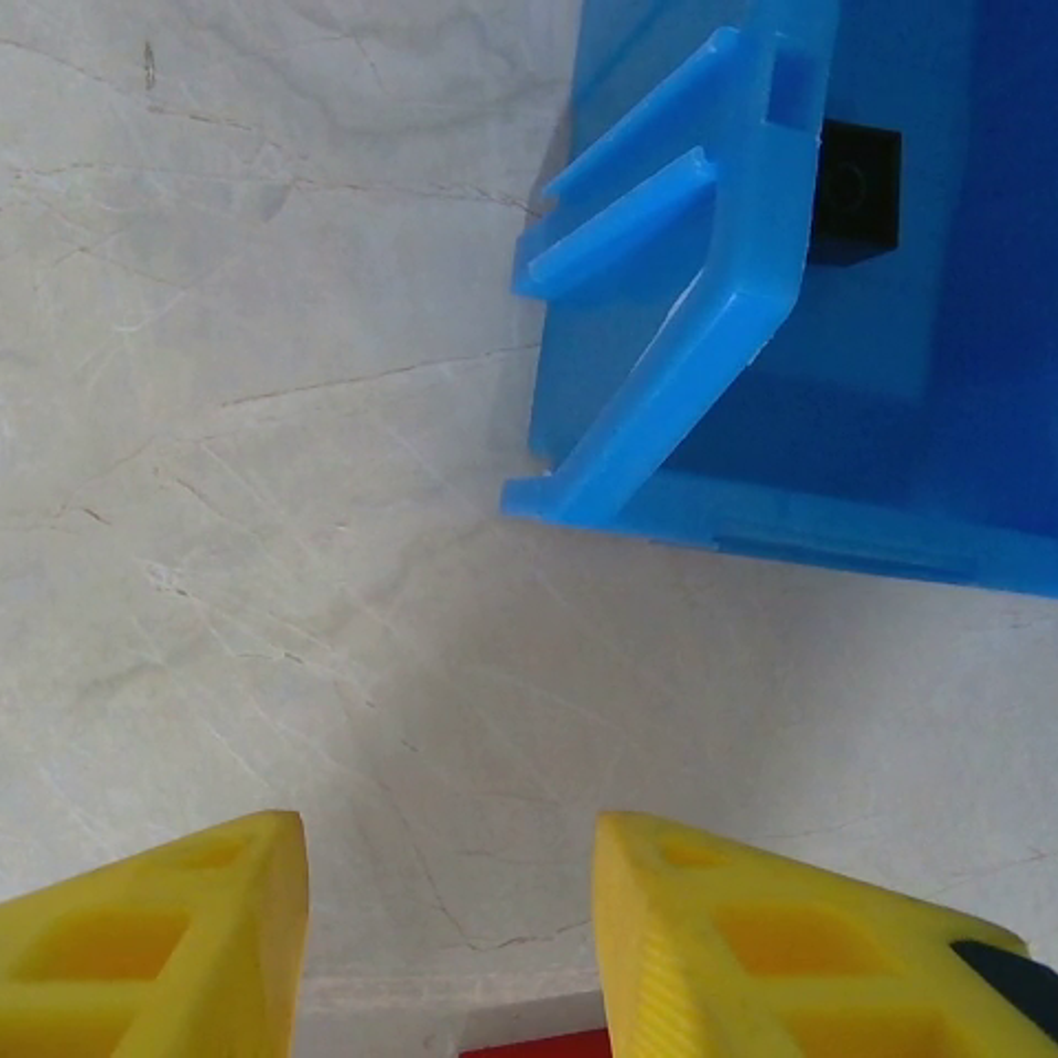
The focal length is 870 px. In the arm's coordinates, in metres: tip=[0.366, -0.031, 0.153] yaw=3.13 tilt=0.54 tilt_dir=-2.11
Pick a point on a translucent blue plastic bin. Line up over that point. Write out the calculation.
Translucent blue plastic bin: at (931, 413)
Going straight down, the gripper lands at: (294, 673)
Offset right in the image ≈ 0.191 m
Offset up in the image ≈ 0.072 m
Image right, in the arm's axes = (cos(yaw), sin(yaw)) = (cos(3.13), sin(3.13)) = (-1.000, 0.012)
Image up, in the arm's axes = (-sin(yaw), cos(yaw)) = (-0.012, -1.000)
Move = offset right · image right + offset up · image up = 0.191 · (-1.000, 0.012) + 0.072 · (-0.012, -1.000) = (-0.192, -0.070) m
New position = tip + move = (0.366, -0.031) + (-0.192, -0.070) = (0.174, -0.101) m
Length of the move = √((-0.192)² + (-0.070)²) = 0.204 m
Lined up to begin with (within 0.02 m)? 0.204 ≥ 0.02, so no
